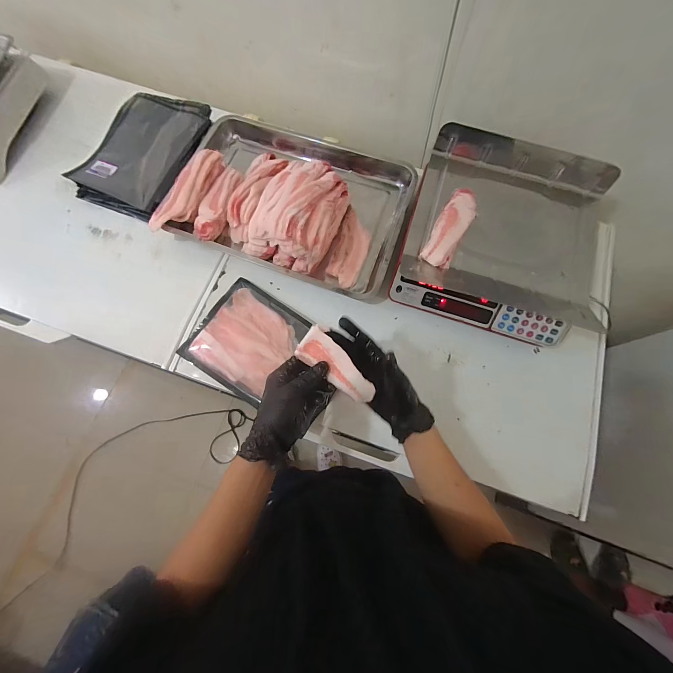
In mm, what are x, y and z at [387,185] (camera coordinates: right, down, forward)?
(119, -355, 719)

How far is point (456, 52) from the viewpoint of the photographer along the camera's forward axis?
22.64 inches

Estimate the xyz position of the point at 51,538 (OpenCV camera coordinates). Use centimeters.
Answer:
(-123.0, 87.2, 132.3)

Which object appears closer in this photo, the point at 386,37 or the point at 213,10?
the point at 386,37

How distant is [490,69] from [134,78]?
0.929 meters

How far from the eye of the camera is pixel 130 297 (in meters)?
0.642

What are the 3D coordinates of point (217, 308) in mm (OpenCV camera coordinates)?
(-240, -57, 618)

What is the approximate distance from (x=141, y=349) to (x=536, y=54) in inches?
36.68

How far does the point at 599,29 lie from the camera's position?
497 millimetres

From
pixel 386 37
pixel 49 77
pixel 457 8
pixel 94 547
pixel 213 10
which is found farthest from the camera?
pixel 94 547

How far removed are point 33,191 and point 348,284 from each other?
0.746 metres

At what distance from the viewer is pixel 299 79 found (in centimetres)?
70.4

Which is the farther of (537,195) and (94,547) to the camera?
(94,547)

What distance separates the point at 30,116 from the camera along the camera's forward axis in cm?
72.0

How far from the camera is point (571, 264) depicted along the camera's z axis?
56.9 centimetres

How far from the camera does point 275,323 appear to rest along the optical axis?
2.005 feet

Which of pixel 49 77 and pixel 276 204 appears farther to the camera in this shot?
pixel 49 77

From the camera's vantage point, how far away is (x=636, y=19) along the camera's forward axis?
469 mm

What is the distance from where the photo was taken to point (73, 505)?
1386 millimetres

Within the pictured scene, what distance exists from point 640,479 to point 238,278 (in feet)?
4.346

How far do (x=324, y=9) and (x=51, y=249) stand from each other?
29.23 inches

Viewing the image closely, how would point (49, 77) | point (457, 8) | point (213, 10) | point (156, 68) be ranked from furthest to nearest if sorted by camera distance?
point (156, 68), point (49, 77), point (213, 10), point (457, 8)

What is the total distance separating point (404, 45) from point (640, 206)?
0.925 metres
